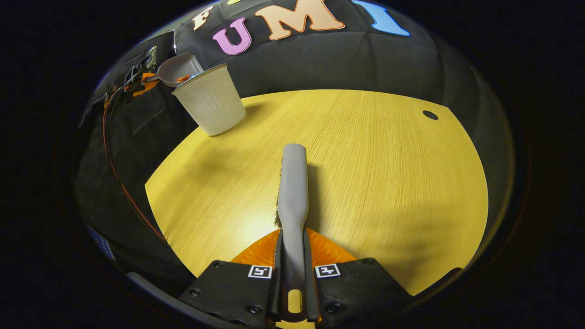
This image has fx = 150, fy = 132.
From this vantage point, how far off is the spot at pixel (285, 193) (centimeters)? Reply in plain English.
Close to 14.1 cm.

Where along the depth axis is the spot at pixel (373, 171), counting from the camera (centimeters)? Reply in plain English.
The depth is 18.8 cm.

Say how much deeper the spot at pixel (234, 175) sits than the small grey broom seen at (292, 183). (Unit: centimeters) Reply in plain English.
About 10.1 cm.

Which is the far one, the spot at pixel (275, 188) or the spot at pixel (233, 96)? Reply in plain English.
I think the spot at pixel (233, 96).

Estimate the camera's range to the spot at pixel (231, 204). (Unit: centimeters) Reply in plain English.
That's 20.7 cm.

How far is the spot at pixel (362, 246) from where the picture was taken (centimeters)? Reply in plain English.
12.8 cm or so.

